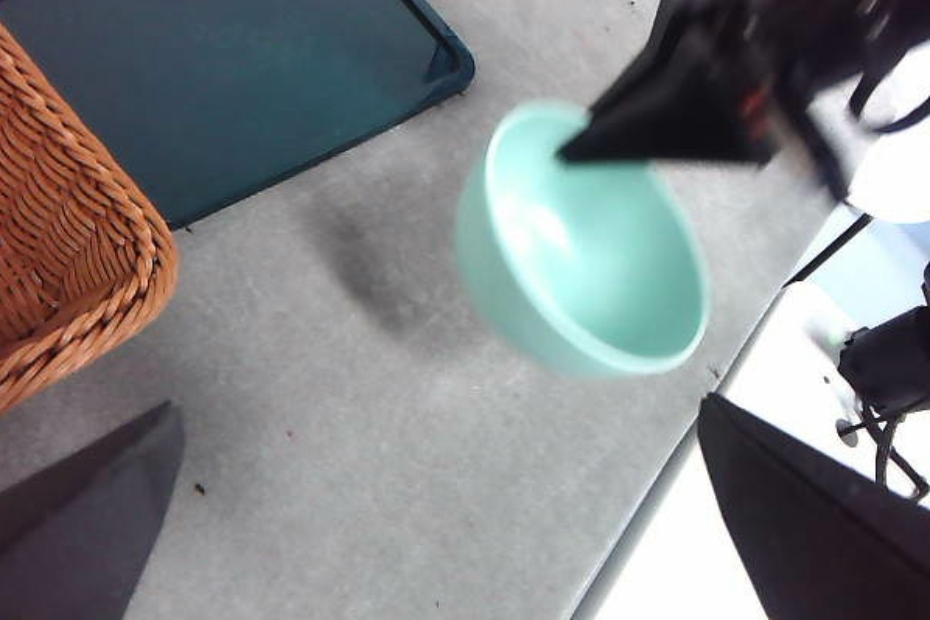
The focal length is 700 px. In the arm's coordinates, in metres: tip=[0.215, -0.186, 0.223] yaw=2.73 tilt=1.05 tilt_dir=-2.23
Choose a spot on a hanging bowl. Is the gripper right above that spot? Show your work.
Hanging bowl: at (588, 240)
Where the gripper would land: (249, 616)
Offset right in the image ≈ 0.138 m
Offset up in the image ≈ 0.174 m
Image right, in the arm's axes = (cos(yaw), sin(yaw)) = (cos(2.73), sin(2.73)) = (-0.916, 0.400)
Image up, in the arm's axes = (-sin(yaw), cos(yaw)) = (-0.400, -0.916)
Move = offset right × image right + offset up × image up = 0.138 × (-0.916, 0.400) + 0.174 × (-0.400, -0.916) = (-0.196, -0.104) m
New position = tip + move = (0.215, -0.186) + (-0.196, -0.104) = (0.019, -0.290) m
Distance to move = √((-0.196)² + (-0.104)²) = 0.222 m
Lined up (within 0.02 m)? 0.222 ≥ 0.02, so no
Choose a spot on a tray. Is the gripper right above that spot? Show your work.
Tray: at (216, 45)
Where the gripper would land: (249, 616)
Offset right in the image ≈ -0.066 m
Offset up in the image ≈ 0.284 m
Image right, in the arm's axes = (cos(yaw), sin(yaw)) = (cos(2.73), sin(2.73)) = (-0.916, 0.400)
Image up, in the arm's axes = (-sin(yaw), cos(yaw)) = (-0.400, -0.916)
Move = offset right × image right + offset up × image up = -0.066 × (-0.916, 0.400) + 0.284 × (-0.400, -0.916) = (-0.053, -0.287) m
New position = tip + move = (0.215, -0.186) + (-0.053, -0.287) = (0.162, -0.473) m
Distance to move = √((-0.053)² + (-0.287)²) = 0.292 m
Lined up (within 0.02 m)? 0.292 ≥ 0.02, so no
